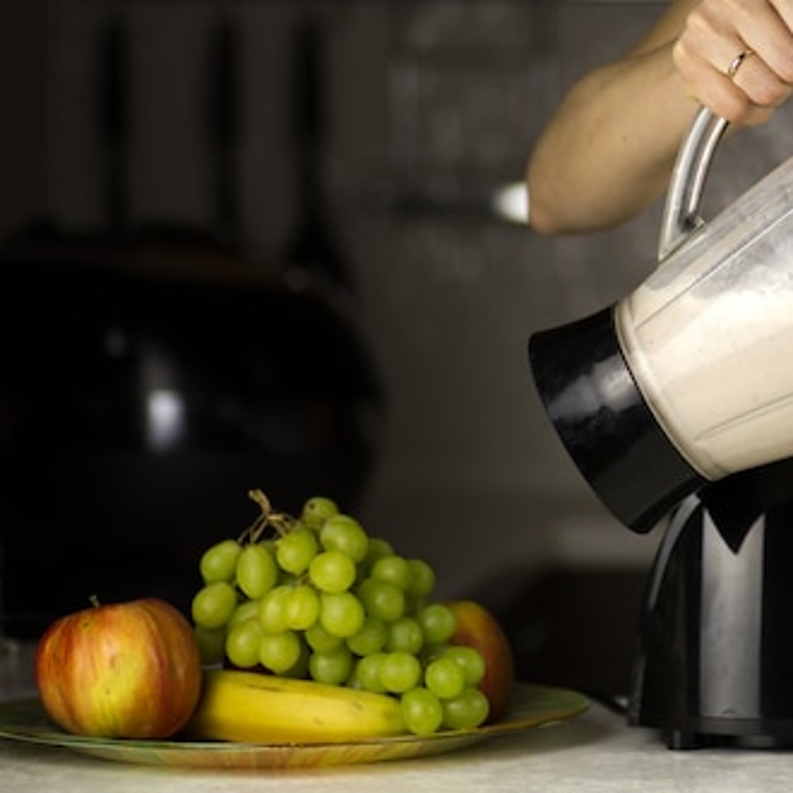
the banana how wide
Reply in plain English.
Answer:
The banana: about 0.03 m.
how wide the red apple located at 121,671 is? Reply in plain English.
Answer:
0.08 m, roughly.
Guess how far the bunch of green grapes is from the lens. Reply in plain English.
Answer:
It's 1.96 m away.
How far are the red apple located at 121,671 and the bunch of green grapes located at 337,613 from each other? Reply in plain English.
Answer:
The distance is about 0.11 m.
